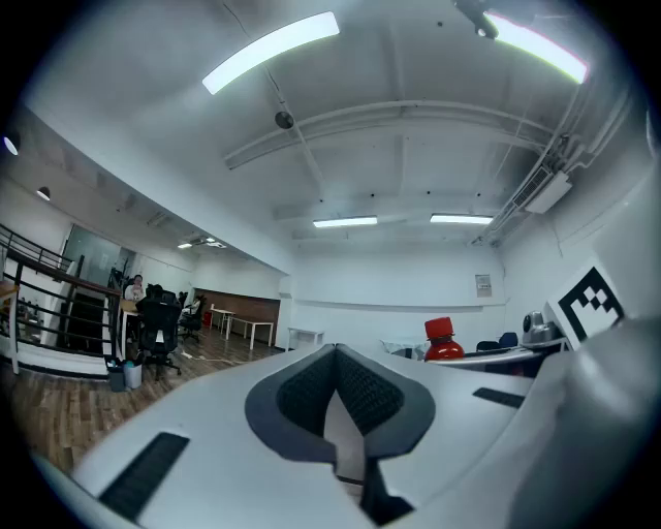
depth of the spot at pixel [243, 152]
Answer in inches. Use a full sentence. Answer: The camera sees the spot at pixel [243, 152] at a depth of 90.2 inches.
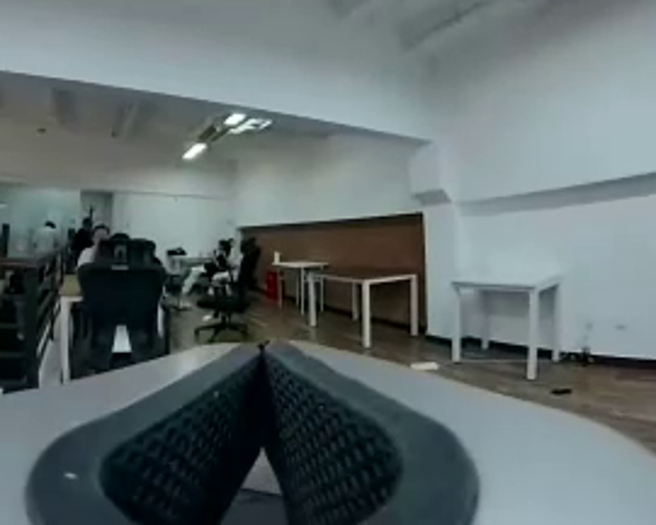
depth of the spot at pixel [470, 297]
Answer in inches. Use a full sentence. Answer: The camera sees the spot at pixel [470, 297] at a depth of 167.8 inches.
